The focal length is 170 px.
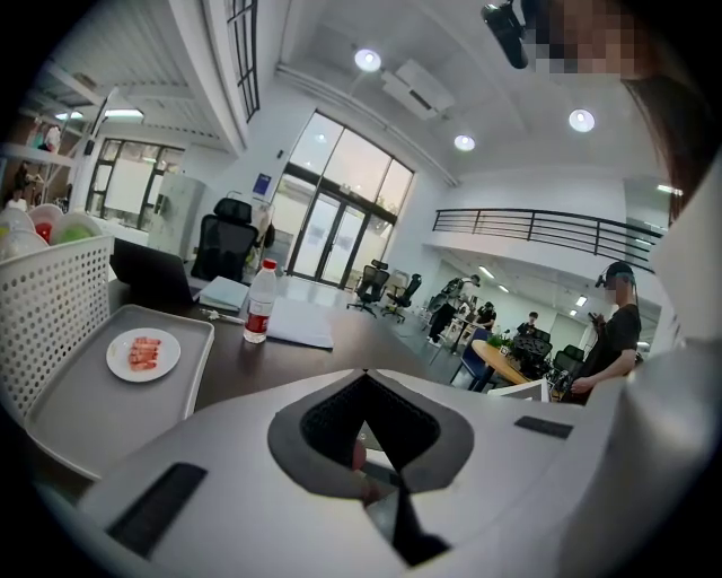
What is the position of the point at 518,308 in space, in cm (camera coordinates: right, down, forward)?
(472.1, 71.3, 413.1)

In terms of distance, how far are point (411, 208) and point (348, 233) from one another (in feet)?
6.724

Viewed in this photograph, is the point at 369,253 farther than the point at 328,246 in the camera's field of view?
Yes

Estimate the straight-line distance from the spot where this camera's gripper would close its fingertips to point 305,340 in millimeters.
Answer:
445

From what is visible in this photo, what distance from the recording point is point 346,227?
4442 mm

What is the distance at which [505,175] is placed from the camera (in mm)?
3322

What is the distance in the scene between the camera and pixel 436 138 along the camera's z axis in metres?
3.918

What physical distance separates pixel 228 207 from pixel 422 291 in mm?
5611

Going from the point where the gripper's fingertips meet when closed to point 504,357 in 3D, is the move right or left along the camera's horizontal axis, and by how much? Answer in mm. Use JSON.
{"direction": "right", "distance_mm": 1212}

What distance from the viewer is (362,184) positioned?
4231 mm

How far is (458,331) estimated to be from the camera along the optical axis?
13.546 ft

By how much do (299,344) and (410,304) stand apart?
143.32 inches

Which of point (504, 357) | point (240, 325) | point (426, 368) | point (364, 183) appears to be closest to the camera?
point (240, 325)

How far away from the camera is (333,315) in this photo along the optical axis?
2.639ft

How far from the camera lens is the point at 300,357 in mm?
428

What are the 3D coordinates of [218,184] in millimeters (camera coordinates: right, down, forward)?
(-2968, -2064, 2543)

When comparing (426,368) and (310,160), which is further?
(310,160)

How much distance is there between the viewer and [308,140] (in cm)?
329.7

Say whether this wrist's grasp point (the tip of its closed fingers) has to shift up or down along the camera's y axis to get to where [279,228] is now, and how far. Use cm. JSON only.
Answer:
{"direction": "up", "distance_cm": 138.8}

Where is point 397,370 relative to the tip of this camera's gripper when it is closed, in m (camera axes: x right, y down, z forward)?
(0.107, 0.237, 0.428)

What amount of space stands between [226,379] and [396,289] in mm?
3720

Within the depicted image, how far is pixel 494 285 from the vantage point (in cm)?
491.1

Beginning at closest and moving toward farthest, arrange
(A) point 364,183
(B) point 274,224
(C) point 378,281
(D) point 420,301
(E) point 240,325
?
(E) point 240,325 < (C) point 378,281 < (B) point 274,224 < (A) point 364,183 < (D) point 420,301

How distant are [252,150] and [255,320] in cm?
426.3

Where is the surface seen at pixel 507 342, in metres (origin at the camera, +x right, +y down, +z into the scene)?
(1.351, 0.540, 1.285)

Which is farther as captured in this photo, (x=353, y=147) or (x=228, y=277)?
(x=353, y=147)

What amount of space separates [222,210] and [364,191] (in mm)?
3936
